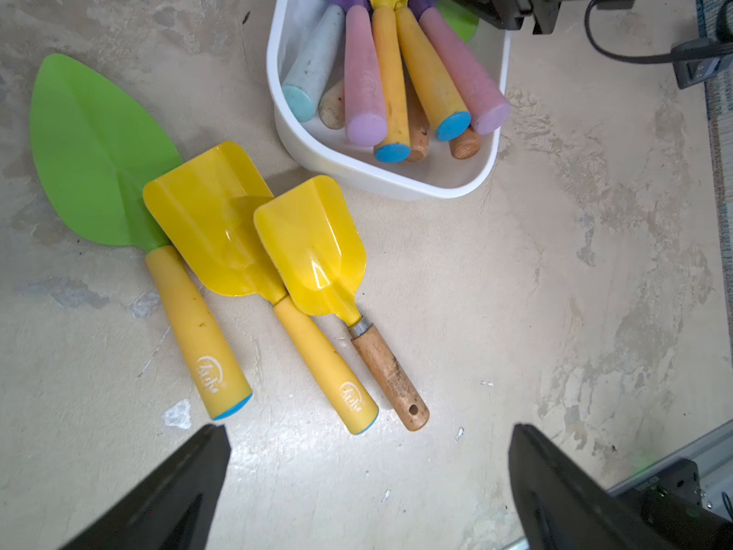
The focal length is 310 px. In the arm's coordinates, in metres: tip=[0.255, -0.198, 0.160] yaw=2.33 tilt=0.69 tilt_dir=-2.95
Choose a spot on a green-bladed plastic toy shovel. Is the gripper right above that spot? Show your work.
Green-bladed plastic toy shovel: at (102, 148)
Spot straight below the gripper: (290, 355)
Gap right in the picture ≈ -0.111 m
Gap up in the picture ≈ 0.119 m
Picture right, in the arm's axes = (cos(yaw), sin(yaw)) = (cos(2.33), sin(2.33)) = (-0.688, 0.725)
Picture up, in the arm's axes = (-sin(yaw), cos(yaw)) = (-0.725, -0.688)
Move = gap right * picture right + gap up * picture up = -0.111 * (-0.688, 0.725) + 0.119 * (-0.725, -0.688) = (-0.010, -0.162) m
Target = tip + move = (0.255, -0.198) + (-0.010, -0.162) = (0.245, -0.360) m
Distance to move = sqrt((-0.010)^2 + (-0.162)^2) = 0.162 m
Lined up (within 0.02 m)? 0.162 >= 0.02, so no
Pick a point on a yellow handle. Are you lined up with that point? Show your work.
Yellow handle: at (225, 392)
Spot straight below the gripper: (290, 355)
Gap right in the picture ≈ -0.041 m
Gap up in the picture ≈ -0.010 m
Picture right, in the arm's axes = (cos(yaw), sin(yaw)) = (cos(2.33), sin(2.33)) = (-0.688, 0.725)
Picture up, in the arm's axes = (-sin(yaw), cos(yaw)) = (-0.725, -0.688)
Move = gap right * picture right + gap up * picture up = -0.041 * (-0.688, 0.725) + (-0.010) * (-0.725, -0.688) = (0.035, -0.023) m
Target = tip + move = (0.255, -0.198) + (0.035, -0.023) = (0.290, -0.221) m
Distance to move = sqrt(0.035^2 + (-0.023)^2) = 0.042 m
Lined up (within 0.02 m)? 0.042 >= 0.02, so no
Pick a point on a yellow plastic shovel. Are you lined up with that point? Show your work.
Yellow plastic shovel: at (204, 200)
Spot straight below the gripper: (290, 355)
Gap right in the picture ≈ -0.058 m
Gap up in the picture ≈ 0.095 m
Picture right, in the arm's axes = (cos(yaw), sin(yaw)) = (cos(2.33), sin(2.33)) = (-0.688, 0.725)
Picture up, in the arm's axes = (-sin(yaw), cos(yaw)) = (-0.725, -0.688)
Move = gap right * picture right + gap up * picture up = -0.058 * (-0.688, 0.725) + 0.095 * (-0.725, -0.688) = (-0.029, -0.107) m
Target = tip + move = (0.255, -0.198) + (-0.029, -0.107) = (0.226, -0.305) m
Distance to move = sqrt((-0.029)^2 + (-0.107)^2) = 0.111 m
Lined up (within 0.02 m)? 0.111 >= 0.02, so no
